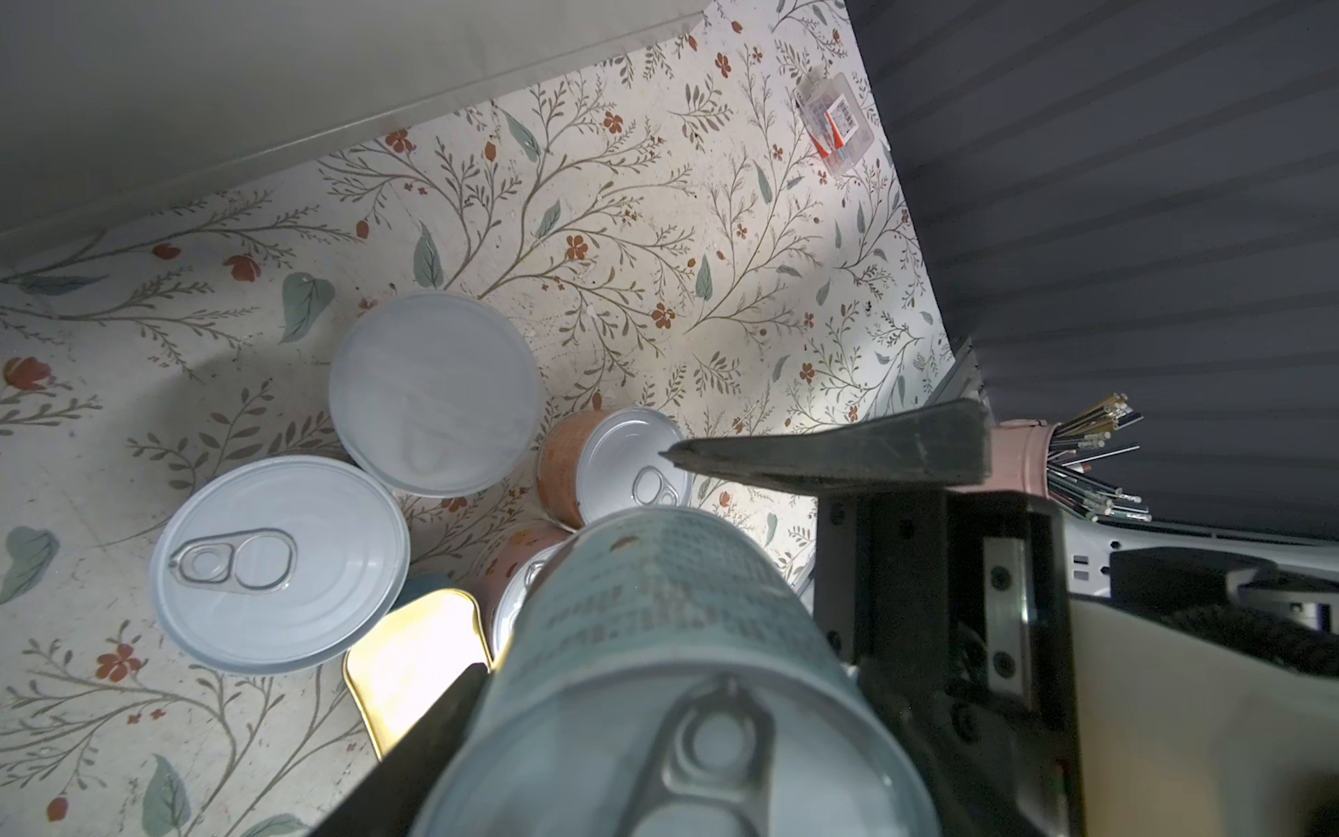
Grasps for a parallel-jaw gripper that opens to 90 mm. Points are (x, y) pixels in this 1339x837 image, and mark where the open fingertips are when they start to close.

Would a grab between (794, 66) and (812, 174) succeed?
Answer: No

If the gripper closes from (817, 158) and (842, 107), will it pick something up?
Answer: Yes

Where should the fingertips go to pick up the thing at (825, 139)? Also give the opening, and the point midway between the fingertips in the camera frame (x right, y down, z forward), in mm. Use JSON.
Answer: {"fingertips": [[816, 73], [829, 176]], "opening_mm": 88, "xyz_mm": [144, -259, 444]}

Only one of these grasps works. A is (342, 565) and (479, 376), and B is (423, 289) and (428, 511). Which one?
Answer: B

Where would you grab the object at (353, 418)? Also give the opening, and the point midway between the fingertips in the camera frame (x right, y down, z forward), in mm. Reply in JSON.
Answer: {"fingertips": [[396, 292], [473, 502]], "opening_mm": 90, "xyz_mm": [-102, -7, 205]}

